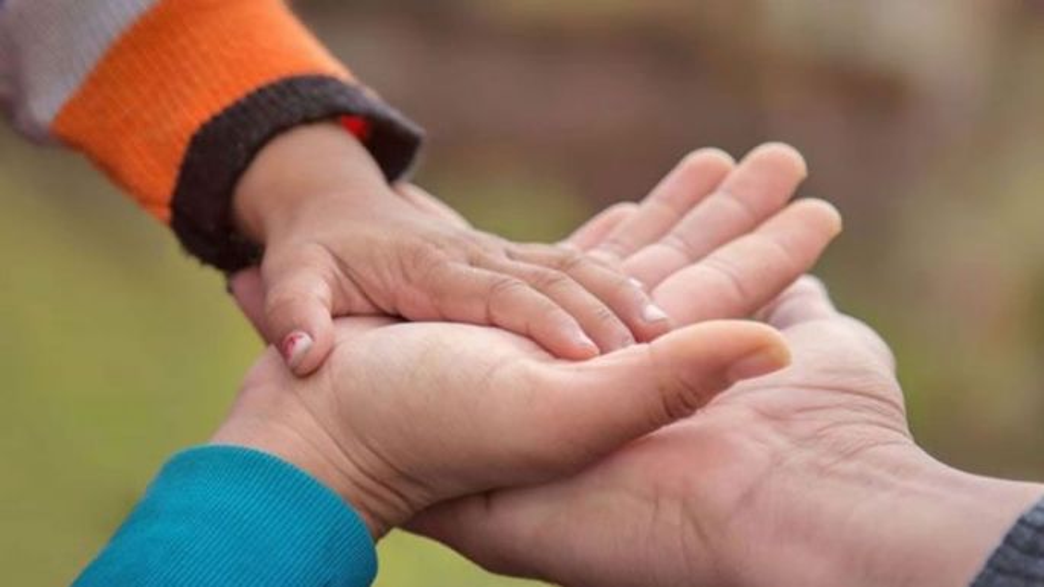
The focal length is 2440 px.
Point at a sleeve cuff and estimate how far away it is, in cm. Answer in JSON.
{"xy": [253, 134], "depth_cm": 64.6}
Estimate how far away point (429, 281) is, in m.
0.59
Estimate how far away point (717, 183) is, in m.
0.67
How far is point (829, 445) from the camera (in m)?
0.53
